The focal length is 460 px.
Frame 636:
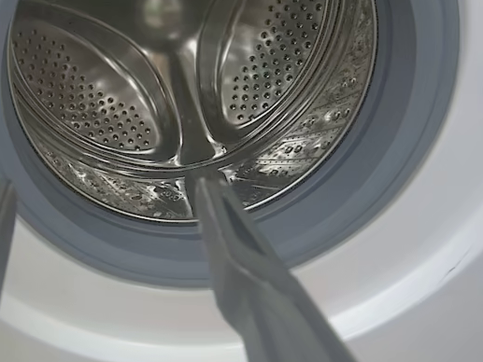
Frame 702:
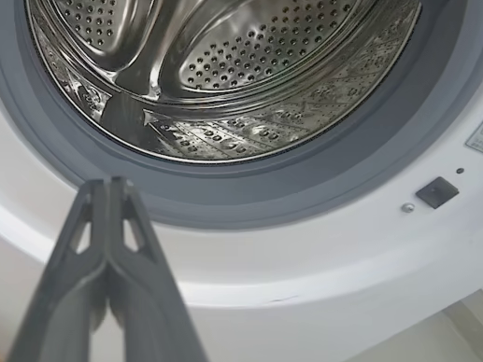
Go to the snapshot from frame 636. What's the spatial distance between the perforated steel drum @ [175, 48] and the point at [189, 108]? ~4.0 in
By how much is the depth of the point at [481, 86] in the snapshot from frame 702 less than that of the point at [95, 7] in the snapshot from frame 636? 10.7 in
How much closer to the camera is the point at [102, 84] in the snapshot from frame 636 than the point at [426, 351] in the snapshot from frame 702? 25.2 in
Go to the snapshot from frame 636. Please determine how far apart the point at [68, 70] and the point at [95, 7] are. ~4.3 in
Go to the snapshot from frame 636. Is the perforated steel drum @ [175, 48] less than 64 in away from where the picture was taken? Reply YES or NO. YES
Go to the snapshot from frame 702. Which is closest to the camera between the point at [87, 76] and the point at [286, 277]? The point at [286, 277]
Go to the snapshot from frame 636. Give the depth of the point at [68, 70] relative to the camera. ~26.5 in
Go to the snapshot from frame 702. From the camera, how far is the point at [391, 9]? ~27.4 in
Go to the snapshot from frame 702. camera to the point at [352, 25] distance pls ~29.0 in
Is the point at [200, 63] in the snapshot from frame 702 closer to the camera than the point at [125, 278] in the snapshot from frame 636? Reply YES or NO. NO
